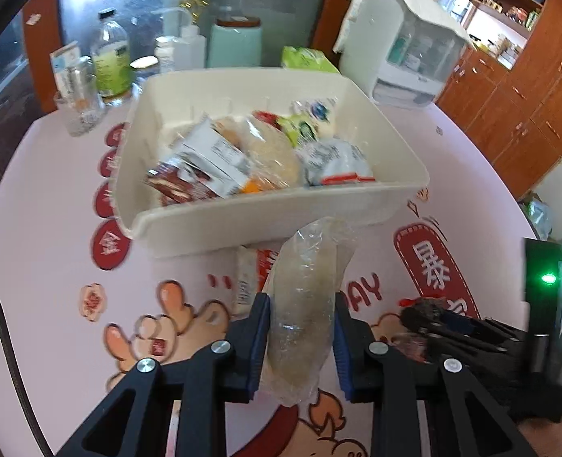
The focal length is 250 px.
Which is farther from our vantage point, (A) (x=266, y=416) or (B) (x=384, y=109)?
(B) (x=384, y=109)

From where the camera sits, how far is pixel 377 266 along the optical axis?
0.272 meters

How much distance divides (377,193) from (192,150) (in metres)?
0.187

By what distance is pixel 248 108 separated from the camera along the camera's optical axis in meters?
0.362

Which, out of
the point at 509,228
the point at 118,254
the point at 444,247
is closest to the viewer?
the point at 118,254

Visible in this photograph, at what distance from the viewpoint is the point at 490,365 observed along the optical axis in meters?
0.090

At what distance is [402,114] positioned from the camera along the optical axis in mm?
507

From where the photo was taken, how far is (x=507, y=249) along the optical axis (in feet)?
1.124

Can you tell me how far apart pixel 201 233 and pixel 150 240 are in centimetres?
4.6

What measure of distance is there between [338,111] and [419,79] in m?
0.257

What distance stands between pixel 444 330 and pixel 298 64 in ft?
1.634

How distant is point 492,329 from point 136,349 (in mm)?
326

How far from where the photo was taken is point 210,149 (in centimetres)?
23.7

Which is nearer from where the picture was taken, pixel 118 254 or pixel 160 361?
pixel 160 361

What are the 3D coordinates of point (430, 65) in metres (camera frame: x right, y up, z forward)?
(0.341, 0.389, 0.414)

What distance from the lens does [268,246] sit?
0.256 meters

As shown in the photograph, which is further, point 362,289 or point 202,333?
point 362,289

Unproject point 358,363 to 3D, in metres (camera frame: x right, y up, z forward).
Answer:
(0.023, -0.042, 0.066)

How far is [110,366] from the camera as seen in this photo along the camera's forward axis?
166 millimetres

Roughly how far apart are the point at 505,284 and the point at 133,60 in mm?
815

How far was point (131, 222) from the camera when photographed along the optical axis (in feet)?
0.628

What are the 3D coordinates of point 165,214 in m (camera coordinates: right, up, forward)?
(-0.083, 0.010, 0.165)

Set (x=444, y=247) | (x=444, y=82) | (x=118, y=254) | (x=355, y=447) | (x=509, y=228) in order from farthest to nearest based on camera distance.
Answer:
(x=444, y=82) > (x=509, y=228) > (x=444, y=247) > (x=118, y=254) > (x=355, y=447)
